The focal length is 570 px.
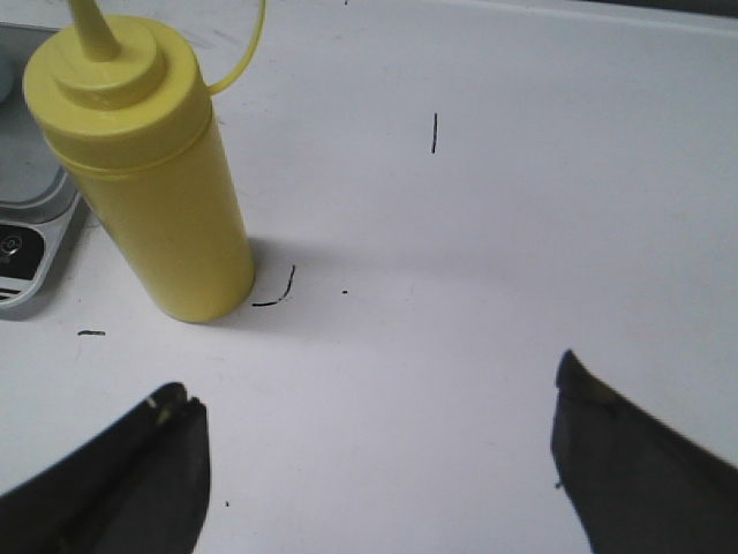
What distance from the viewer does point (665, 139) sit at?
1.383 ft

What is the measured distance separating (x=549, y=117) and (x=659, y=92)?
0.309 ft

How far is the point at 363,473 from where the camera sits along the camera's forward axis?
299mm

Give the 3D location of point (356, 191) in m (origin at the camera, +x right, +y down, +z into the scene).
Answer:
(-0.006, -0.050, 0.387)

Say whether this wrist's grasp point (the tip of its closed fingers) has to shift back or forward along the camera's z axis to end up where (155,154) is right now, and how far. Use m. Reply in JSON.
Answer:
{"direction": "forward", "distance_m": 0.093}

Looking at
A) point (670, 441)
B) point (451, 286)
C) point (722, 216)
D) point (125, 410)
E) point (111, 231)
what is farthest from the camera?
point (722, 216)

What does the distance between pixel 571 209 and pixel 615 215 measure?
0.096ft

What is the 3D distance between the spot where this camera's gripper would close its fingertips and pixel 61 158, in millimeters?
167

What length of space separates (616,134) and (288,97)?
24.4cm

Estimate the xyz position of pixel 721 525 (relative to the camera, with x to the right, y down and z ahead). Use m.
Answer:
(0.040, 0.029, 0.064)

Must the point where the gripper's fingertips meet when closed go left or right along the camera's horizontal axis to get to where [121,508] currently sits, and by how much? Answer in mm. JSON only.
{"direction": "left", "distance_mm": 38}

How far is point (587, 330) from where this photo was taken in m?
0.344

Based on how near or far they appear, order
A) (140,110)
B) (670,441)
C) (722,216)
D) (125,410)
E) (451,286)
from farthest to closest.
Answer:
(722,216) → (451,286) → (125,410) → (140,110) → (670,441)

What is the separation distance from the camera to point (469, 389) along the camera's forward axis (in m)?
0.323

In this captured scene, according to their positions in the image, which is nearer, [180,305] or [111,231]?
[111,231]

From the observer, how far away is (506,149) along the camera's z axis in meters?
0.411

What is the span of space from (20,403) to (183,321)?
9.3cm

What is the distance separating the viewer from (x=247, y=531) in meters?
0.284

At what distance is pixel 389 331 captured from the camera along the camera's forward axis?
33.9cm

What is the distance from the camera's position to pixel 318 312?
34.3 cm

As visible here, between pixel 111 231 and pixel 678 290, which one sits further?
pixel 678 290

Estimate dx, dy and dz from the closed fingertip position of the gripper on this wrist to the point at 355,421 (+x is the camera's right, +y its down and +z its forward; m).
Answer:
(-0.008, 0.055, 0.195)

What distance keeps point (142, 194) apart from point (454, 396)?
197 millimetres

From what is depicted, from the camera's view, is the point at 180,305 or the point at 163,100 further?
the point at 180,305

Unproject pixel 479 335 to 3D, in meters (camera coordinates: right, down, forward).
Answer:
(0.068, 0.043, 0.340)

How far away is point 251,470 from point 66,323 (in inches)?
5.48

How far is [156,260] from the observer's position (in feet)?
0.876
